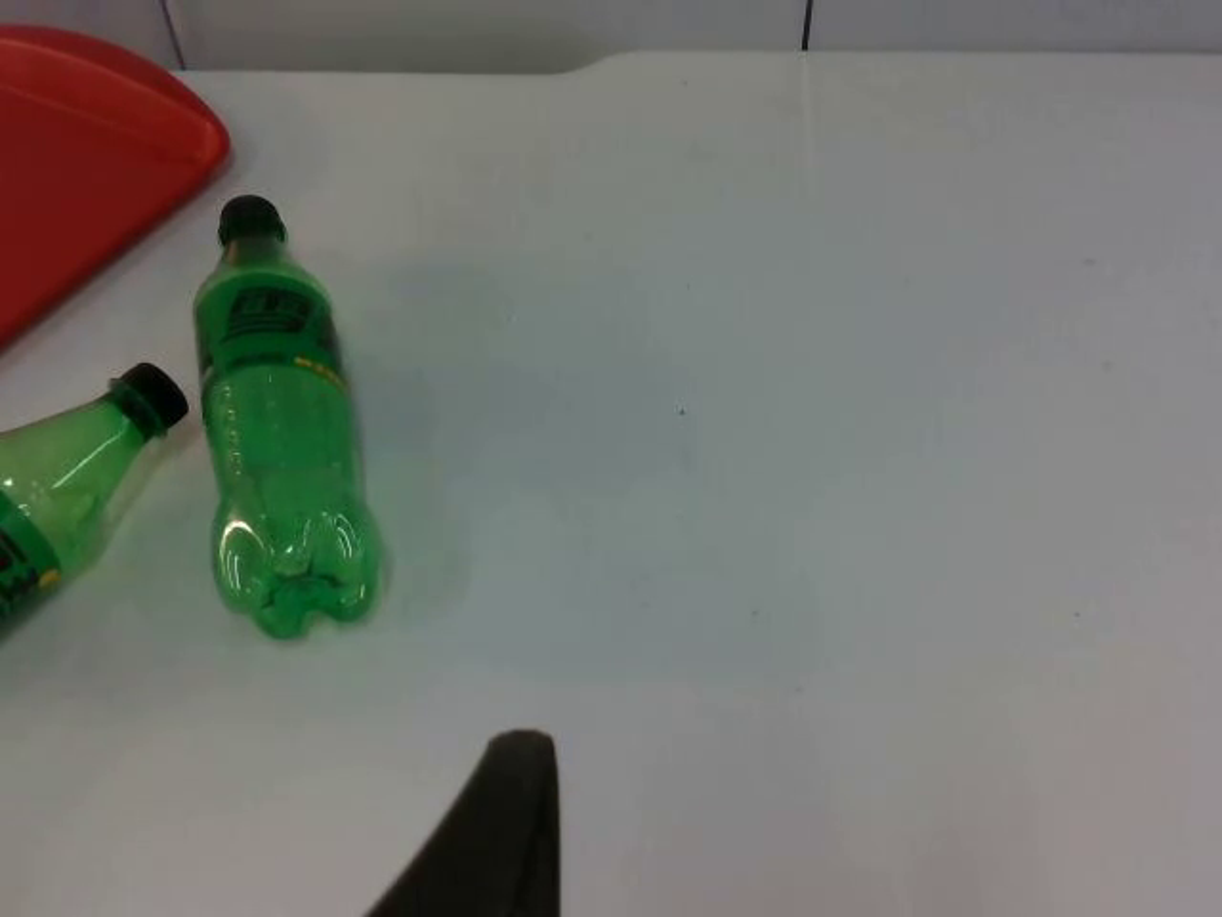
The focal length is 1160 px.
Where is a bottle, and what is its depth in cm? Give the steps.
Position in the image: (294, 535)
Opposite edges: (207, 428), (348, 401)
Apparent size = sqrt((348 - 207)**2 + (428 - 401)**2) = 144 px
True size ~ 5.5 cm
Distance from the camera = focal length * true size / apparent size = 1160 * 5.5 / 144 = 44.3 cm
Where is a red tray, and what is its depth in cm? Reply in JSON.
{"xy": [107, 142], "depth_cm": 66.5}
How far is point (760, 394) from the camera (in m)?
0.54
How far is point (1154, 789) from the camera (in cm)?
40.9
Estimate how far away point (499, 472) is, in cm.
50.8
